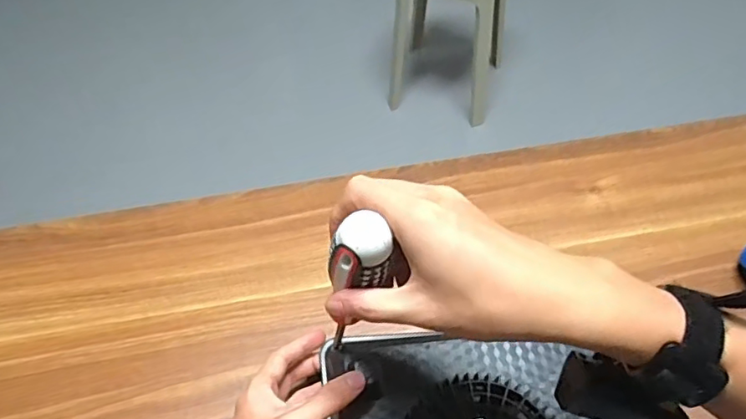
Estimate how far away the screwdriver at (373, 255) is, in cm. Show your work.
Opposite edges: (327, 266), (409, 266)
Actual size parallel to the image plane ≈ 5.3 cm
Size in the image = 409 - 327 = 82 px
Focal length ≈ 570 px
Depth = focal length · actual size / size in the image = 570 · 5.3 / 82 = 36.8 cm
